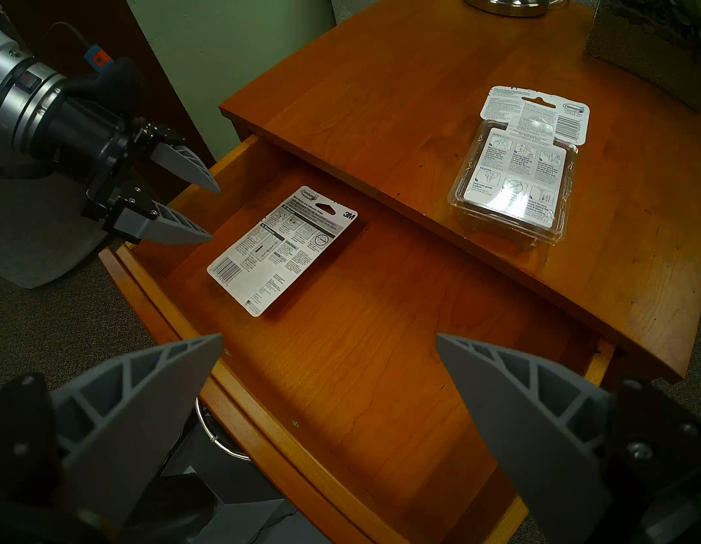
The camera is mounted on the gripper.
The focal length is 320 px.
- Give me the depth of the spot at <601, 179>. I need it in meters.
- 0.279 m
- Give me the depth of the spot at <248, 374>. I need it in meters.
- 0.303 m
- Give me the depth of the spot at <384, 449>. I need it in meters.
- 0.290 m
